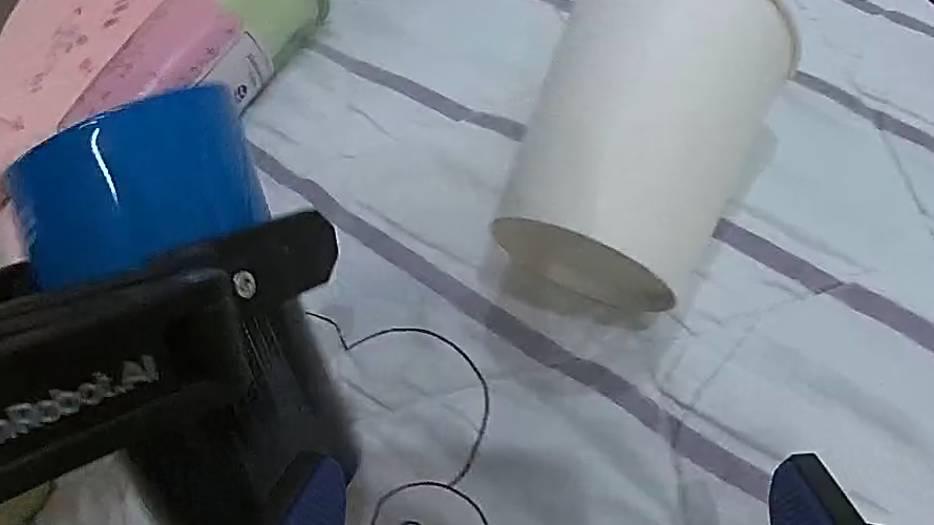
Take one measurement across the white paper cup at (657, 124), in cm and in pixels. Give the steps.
Physical size: about 5.7 cm
Edge pixels: (546, 78), (746, 161)
Apparent size = sqrt((746 - 546)^2 + (161 - 78)^2) = 217 px
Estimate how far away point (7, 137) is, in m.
0.681
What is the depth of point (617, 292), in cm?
17.3
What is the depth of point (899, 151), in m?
0.189
